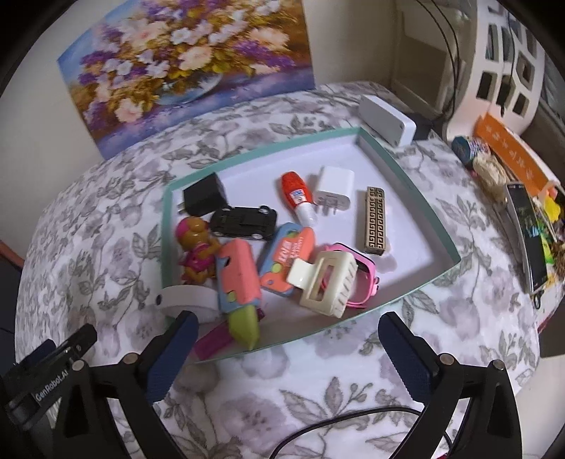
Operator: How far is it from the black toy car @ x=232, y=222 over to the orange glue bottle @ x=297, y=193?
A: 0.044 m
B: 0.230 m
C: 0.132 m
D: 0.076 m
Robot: D: 0.076 m
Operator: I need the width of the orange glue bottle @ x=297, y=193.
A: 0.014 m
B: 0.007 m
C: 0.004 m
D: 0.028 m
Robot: D: 0.028 m
